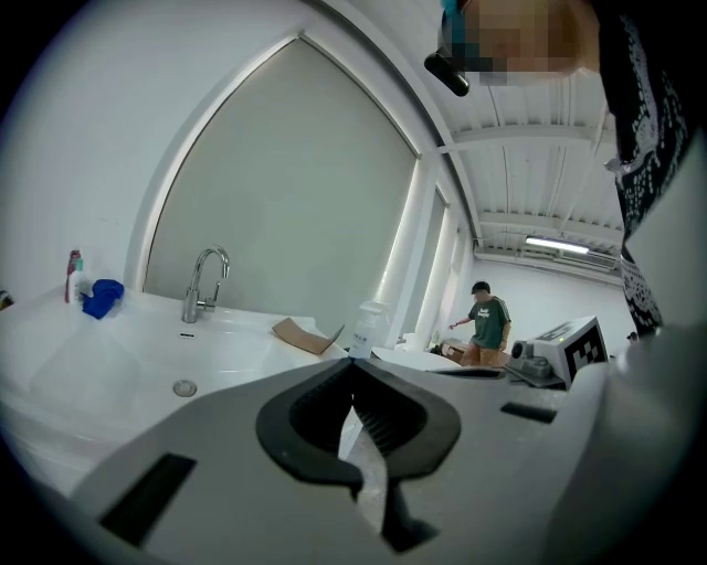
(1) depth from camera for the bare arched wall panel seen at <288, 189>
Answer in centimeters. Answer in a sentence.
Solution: The range from the camera to the bare arched wall panel seen at <288, 189> is 76.3 centimeters.
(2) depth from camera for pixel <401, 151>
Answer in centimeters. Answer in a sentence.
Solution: The range from the camera to pixel <401, 151> is 133.2 centimeters.
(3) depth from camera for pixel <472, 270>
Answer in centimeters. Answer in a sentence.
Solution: The range from the camera to pixel <472, 270> is 340.7 centimeters.
